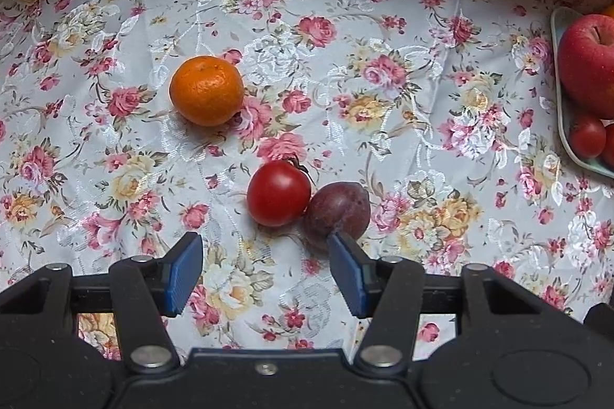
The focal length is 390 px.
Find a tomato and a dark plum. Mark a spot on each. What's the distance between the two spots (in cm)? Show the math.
Tomato: at (280, 188), depth ≈ 21.0 cm
Dark plum: at (338, 206), depth ≈ 20.4 cm
Offset in the image plane ≈ 3.2 cm
Depth offset = 21.0 − 20.4 = 0.6 cm
Total distance = √(offset in the image plane² + depth offset²) = √(3.2² + 0.6²) = 3.3 cm
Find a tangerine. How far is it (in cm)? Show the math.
Position in the image: (207, 88)
Edge pixels: (182, 64), (233, 115)
Span in the image = √((233 − 182)² + (115 − 64)²) = 72 px
Actual span ≈ 4.3 cm
Depth = focal length × actual span / span in the image = 390 × 4.3 / 72 = 23.3 cm
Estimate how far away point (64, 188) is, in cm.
23.4
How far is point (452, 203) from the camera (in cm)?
23.2
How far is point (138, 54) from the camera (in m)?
0.259
